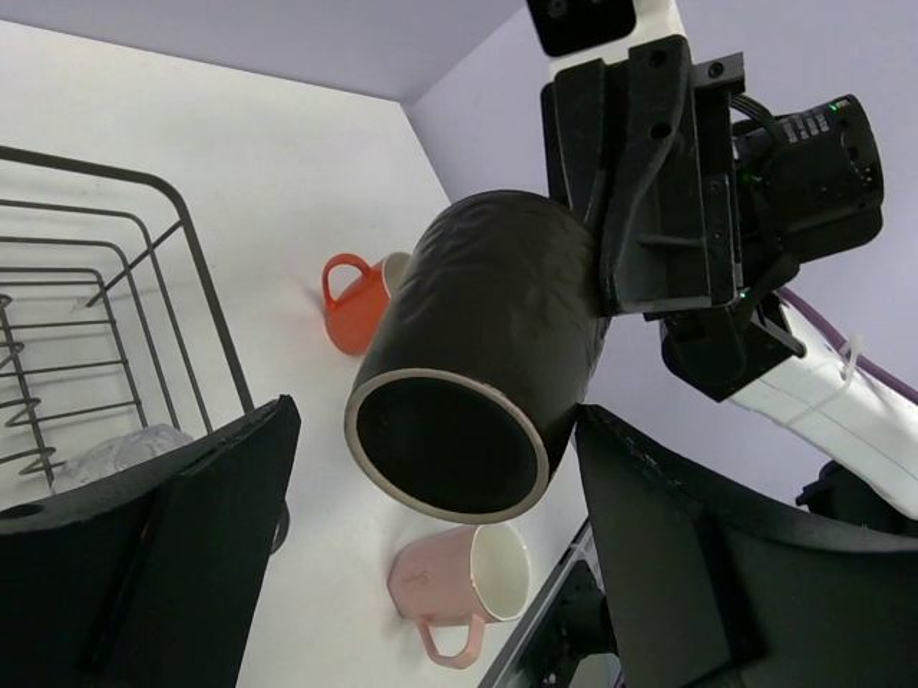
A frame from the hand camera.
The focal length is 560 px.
the dark brown cup at x=469, y=386 width (real) - 5.3 centimeters
the dark brown cup at x=469, y=386 long side - 9.3 centimeters
farther from camera (the dish rack vs the dark brown cup at x=469, y=386) - the dish rack
